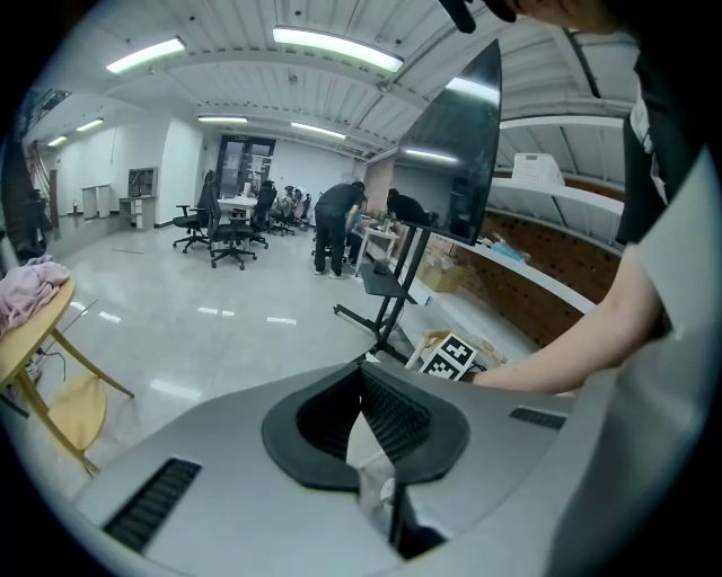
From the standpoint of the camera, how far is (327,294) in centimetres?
195.8

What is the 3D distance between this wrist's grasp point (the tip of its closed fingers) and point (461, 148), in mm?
672

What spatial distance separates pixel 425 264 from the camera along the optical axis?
126.3 cm

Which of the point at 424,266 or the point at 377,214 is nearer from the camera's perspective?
the point at 424,266

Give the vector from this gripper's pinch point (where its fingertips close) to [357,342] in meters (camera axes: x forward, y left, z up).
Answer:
(1.281, 0.019, -0.433)

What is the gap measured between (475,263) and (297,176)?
497.5 centimetres

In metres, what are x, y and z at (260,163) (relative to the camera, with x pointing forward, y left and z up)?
(3.931, 2.845, 3.498)

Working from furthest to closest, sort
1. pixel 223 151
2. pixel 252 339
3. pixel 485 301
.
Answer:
pixel 223 151 → pixel 485 301 → pixel 252 339

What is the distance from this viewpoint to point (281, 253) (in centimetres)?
272.6

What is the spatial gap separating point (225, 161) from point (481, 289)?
6620mm

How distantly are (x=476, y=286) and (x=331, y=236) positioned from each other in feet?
5.70

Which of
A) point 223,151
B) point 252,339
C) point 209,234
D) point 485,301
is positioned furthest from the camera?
point 223,151

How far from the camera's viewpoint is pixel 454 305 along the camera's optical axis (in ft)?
3.45

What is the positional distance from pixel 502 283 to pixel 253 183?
14.395ft

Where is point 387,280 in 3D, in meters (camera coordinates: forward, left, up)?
(1.127, -0.194, 0.029)

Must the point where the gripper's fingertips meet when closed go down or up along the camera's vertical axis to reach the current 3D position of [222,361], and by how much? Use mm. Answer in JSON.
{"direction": "down", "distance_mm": 434}

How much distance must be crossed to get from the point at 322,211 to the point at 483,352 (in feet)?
6.34

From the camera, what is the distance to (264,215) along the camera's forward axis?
2447 millimetres

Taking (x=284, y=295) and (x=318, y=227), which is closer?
(x=284, y=295)

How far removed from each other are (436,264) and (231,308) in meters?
1.70

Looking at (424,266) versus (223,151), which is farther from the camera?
(223,151)

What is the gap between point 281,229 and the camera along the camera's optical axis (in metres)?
3.86

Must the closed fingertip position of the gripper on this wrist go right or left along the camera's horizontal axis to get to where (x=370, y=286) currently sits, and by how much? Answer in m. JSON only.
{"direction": "right", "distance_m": 0.063}

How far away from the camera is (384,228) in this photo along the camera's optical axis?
285.4 centimetres

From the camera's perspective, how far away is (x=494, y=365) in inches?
21.71

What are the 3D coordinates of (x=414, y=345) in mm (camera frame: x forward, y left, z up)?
(1303, -455, -497)

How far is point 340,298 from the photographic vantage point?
1.96 metres
